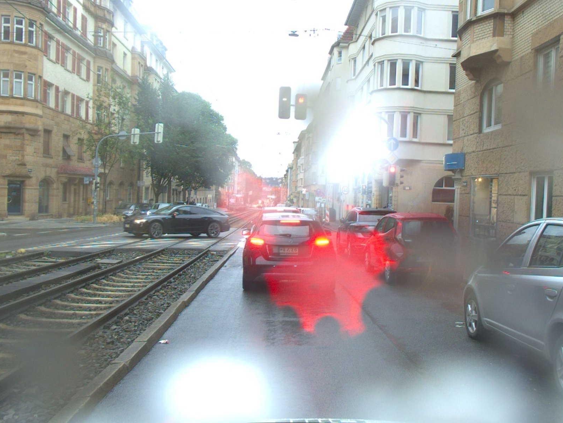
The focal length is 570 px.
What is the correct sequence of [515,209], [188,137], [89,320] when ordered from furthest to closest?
[188,137] → [515,209] → [89,320]

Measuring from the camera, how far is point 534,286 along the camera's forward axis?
5.41 meters

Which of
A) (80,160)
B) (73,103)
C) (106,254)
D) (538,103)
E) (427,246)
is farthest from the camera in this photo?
(80,160)

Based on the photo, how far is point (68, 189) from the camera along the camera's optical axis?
45.0 meters

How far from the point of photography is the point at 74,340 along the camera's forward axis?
6.33 meters

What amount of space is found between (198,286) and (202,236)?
1667cm

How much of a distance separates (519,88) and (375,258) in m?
6.87

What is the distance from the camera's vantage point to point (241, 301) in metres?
9.45

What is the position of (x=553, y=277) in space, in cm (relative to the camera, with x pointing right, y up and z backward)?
(245, -57, -509)

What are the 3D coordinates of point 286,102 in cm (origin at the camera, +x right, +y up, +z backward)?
(21, 449, -2456)

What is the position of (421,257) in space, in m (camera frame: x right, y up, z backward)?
(2.89, -0.90, -11.72)

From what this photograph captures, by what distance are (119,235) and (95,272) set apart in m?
12.9

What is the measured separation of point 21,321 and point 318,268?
16.2 ft

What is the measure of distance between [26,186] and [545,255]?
3797 centimetres

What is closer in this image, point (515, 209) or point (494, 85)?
point (515, 209)

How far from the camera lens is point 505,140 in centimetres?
1714

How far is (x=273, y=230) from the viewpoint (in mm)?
10393

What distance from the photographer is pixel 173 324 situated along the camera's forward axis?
747 cm

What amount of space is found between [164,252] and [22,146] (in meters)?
22.4

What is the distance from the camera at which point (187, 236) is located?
26.8m

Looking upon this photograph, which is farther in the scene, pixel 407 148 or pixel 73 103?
pixel 73 103

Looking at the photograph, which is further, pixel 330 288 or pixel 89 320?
pixel 330 288

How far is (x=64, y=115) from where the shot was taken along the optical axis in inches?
1700
